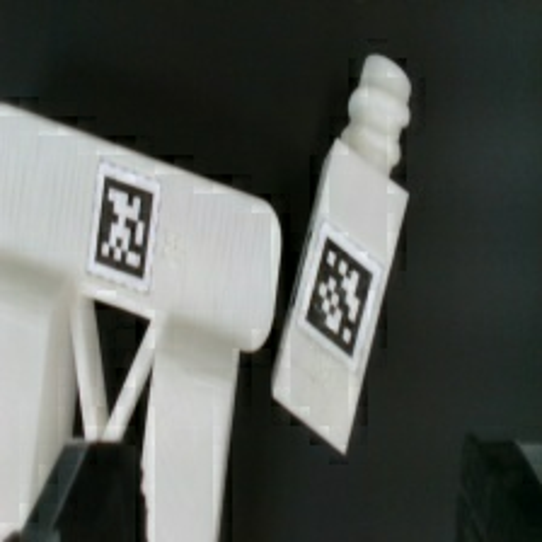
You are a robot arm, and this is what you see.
**Question:** Please report the distance between the lens and point (x=521, y=165).
A) 10.3 cm
B) 29.9 cm
C) 17.6 cm
D) 6.0 cm
**Answer:** C)

**Question:** How far back from the lens is point (x=240, y=221)?
A) 15.5 cm
B) 23.7 cm
C) 36.3 cm
**Answer:** A)

**Question:** Tell me the distance from the viewpoint to point (x=255, y=368).
A) 9.1 cm
B) 17.4 cm
**Answer:** B)

**Question:** how far between point (x=240, y=221) and point (x=521, y=165)
A) 8.6 cm
B) 3.8 cm
C) 5.7 cm
D) 12.9 cm
**Answer:** D)

**Question:** How far would I have to move to get from point (x=95, y=151) to point (x=64, y=202) in a straight line?
**Answer:** 1.7 cm

**Question:** Is the gap between the camera and point (x=95, y=151) smaller than 29 cm?
A) No
B) Yes
**Answer:** B)

**Question:** At what distance from the camera does point (x=64, y=202) appear?
A) 9.8 cm
B) 15.4 cm
C) 37.9 cm
D) 24.1 cm
**Answer:** B)

